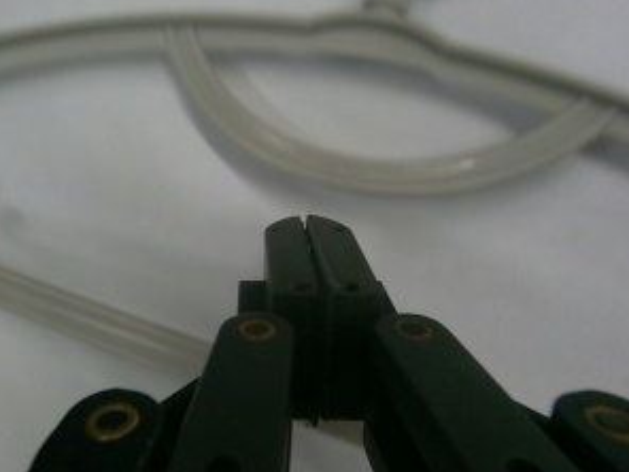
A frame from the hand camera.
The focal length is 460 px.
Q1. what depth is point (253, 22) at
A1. approx. 14.7 centimeters

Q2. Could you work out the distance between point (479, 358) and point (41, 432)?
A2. approx. 13.2 centimeters

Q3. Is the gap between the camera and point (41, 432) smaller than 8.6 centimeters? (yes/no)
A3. no

